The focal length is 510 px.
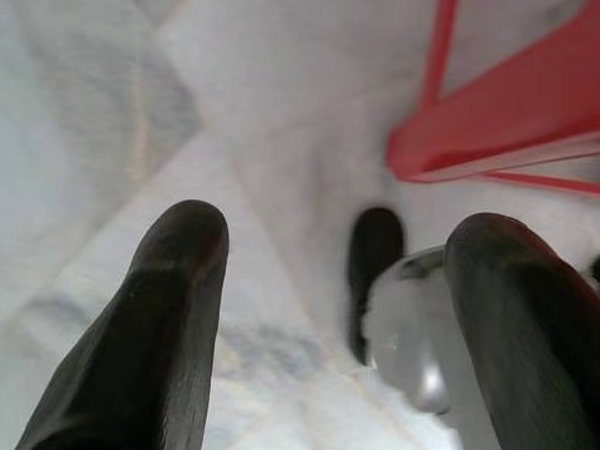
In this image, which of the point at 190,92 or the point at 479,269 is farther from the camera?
the point at 190,92

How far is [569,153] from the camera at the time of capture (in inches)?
11.74

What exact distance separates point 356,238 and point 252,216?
13.1cm

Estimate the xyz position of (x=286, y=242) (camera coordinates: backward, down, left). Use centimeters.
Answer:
(-63.2, 2.2, 1.7)

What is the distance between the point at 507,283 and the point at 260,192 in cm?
55.9

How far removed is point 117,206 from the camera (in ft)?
2.094

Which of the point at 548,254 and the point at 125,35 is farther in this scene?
the point at 125,35

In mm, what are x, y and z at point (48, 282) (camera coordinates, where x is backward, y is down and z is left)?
(-652, 74, 324)

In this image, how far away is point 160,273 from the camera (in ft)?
0.245

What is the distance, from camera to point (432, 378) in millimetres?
267

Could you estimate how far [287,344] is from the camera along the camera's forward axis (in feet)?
2.101

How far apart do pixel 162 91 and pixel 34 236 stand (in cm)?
24.9

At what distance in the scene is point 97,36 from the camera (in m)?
0.626

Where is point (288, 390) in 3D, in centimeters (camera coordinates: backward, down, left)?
(-64.5, 21.0, 1.4)

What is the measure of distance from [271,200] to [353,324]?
0.185 meters

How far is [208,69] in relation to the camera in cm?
61.9

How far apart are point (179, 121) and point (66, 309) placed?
0.282m

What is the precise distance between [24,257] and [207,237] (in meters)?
0.654

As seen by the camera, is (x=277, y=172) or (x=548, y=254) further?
(x=277, y=172)

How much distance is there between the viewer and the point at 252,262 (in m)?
0.635

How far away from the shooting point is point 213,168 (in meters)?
0.628
